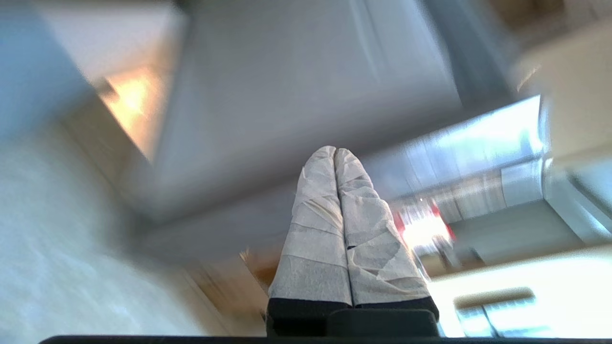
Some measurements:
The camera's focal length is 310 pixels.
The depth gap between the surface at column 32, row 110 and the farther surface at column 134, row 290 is 54.0 cm.
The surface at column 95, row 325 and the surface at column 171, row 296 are 30.3 cm apart.
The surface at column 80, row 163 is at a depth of 113.2 cm.
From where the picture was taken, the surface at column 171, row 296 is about 128.0 cm away.
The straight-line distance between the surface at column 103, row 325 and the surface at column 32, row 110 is 75.0 cm.
